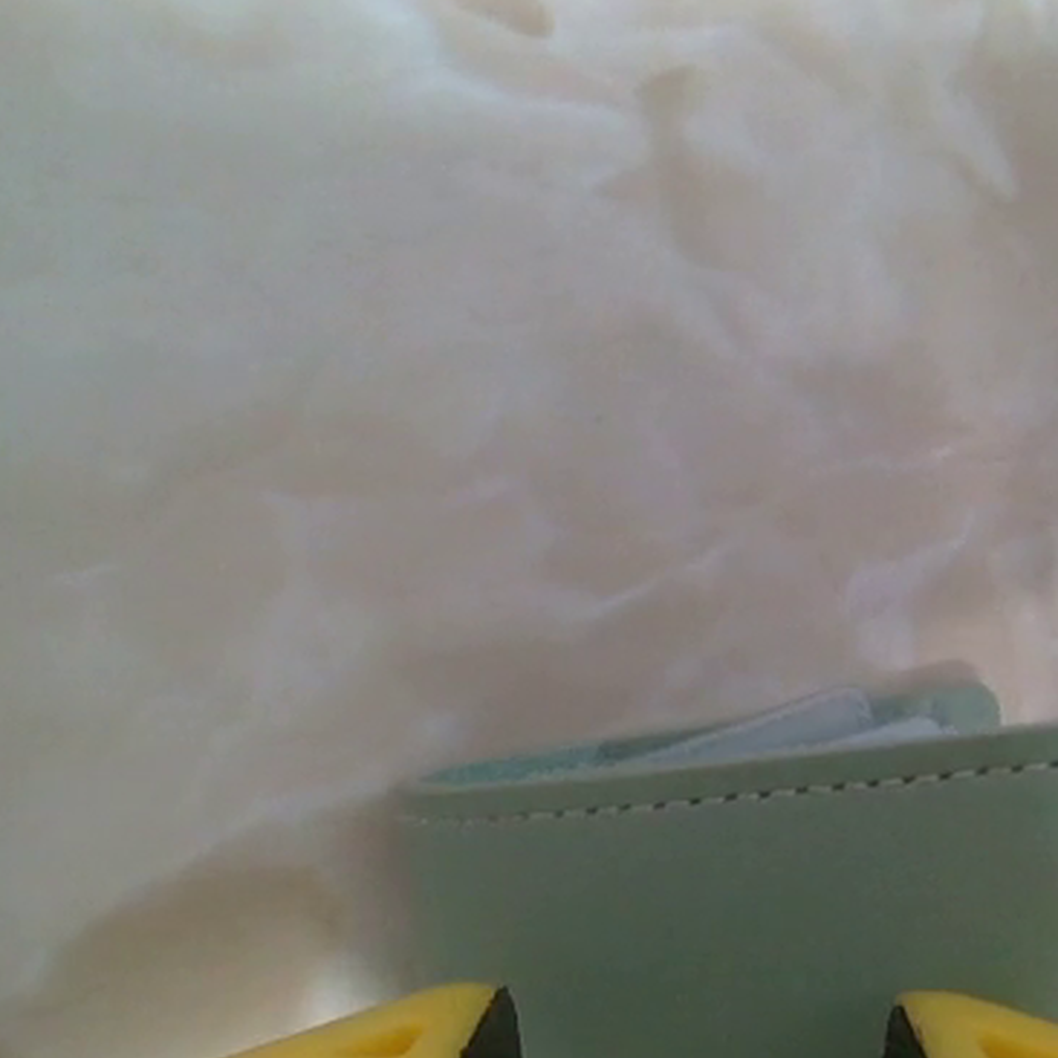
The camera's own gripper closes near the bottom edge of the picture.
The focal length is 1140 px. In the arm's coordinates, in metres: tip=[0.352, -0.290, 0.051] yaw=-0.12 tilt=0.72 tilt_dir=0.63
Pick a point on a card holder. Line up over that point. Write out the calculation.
Card holder: at (943, 909)
Spot straight below the gripper: (661, 1020)
Offset right in the picture ≈ 0.017 m
Offset up in the picture ≈ 0.011 m
Picture right, in the arm's axes = (cos(yaw), sin(yaw)) = (cos(-0.12), sin(-0.12)) = (0.993, -0.120)
Picture up, in the arm's axes = (-sin(yaw), cos(yaw)) = (0.120, 0.993)
Move = offset right × picture right + offset up × picture up = 0.017 × (0.993, -0.120) + 0.011 × (0.120, 0.993) = (0.018, 0.009) m
Goal = tip + move = (0.352, -0.290) + (0.018, 0.009) = (0.370, -0.281) m
Distance to move = √(0.018² + 0.009²) = 0.02012 m
Lined up before moving (within 0.02 m)? 0.02012 ≥ 0.02, so no
